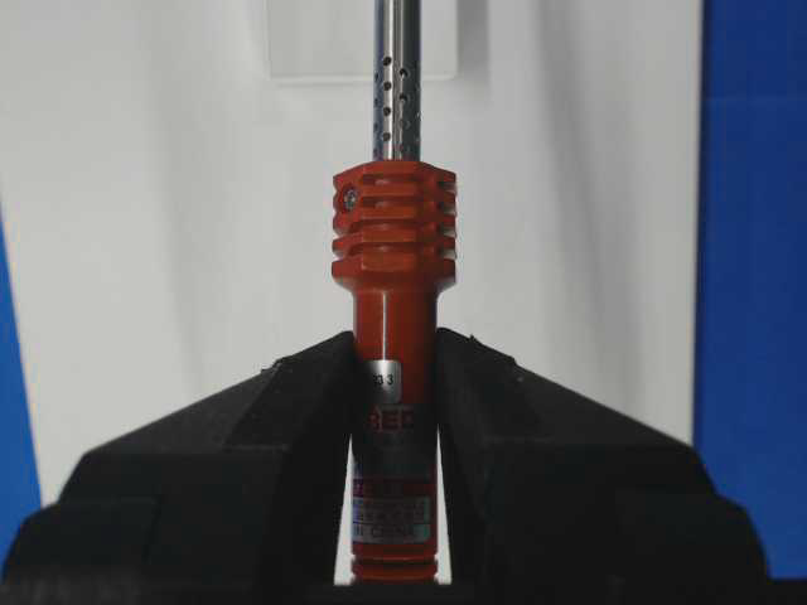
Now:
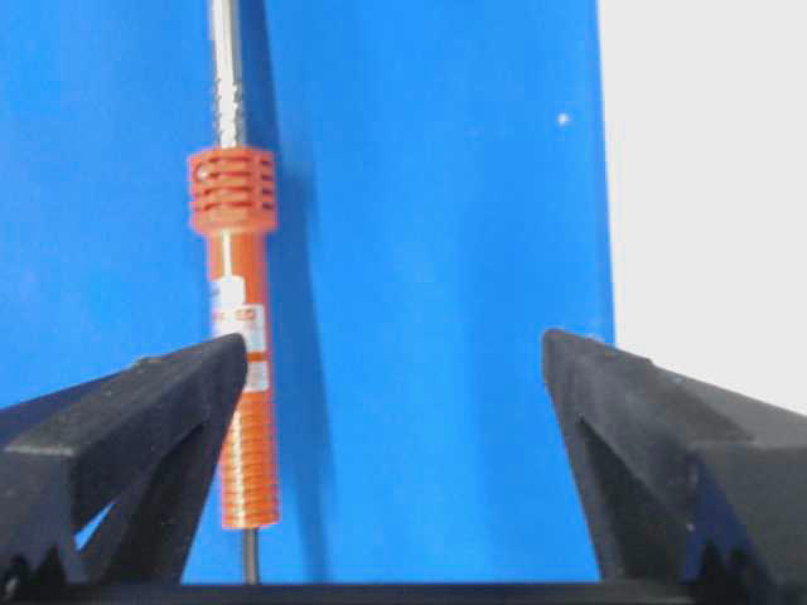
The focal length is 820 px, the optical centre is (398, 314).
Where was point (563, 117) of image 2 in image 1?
out of view
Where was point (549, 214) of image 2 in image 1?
out of view
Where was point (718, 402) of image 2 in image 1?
on the gripper
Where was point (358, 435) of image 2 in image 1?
out of view
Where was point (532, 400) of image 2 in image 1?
out of view
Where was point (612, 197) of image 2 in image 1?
out of view
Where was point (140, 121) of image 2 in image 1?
out of view
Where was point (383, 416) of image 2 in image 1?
out of view
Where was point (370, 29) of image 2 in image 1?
out of view
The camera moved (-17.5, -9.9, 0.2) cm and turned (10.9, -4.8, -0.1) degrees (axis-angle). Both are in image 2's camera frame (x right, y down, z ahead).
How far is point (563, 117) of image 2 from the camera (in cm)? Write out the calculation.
In image 1: out of view, so can't triangulate
Estimated depth ≈ 26.0 cm
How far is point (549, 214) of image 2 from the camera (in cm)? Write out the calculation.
In image 1: out of view, so can't triangulate
Estimated depth ≈ 26.0 cm
